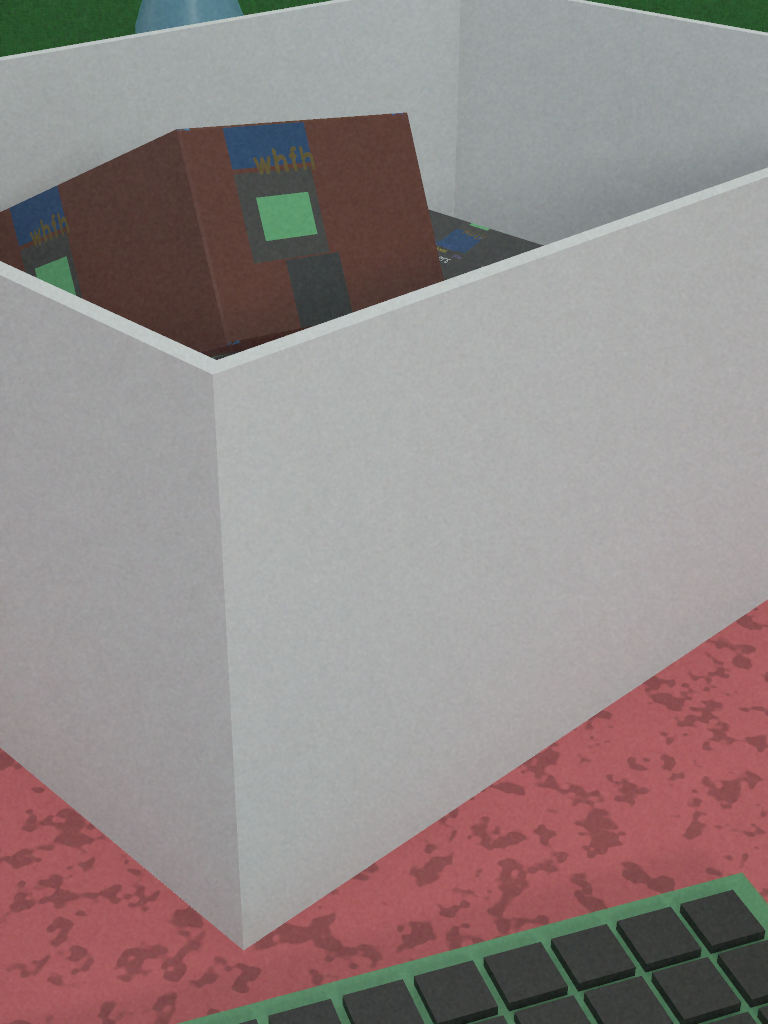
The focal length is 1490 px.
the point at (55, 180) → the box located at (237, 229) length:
7.8 inches
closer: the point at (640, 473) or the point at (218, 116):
the point at (640, 473)
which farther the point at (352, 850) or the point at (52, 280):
the point at (52, 280)
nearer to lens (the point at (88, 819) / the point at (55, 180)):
the point at (88, 819)
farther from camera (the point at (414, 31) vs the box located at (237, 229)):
the point at (414, 31)
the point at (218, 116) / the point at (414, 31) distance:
5.0 inches
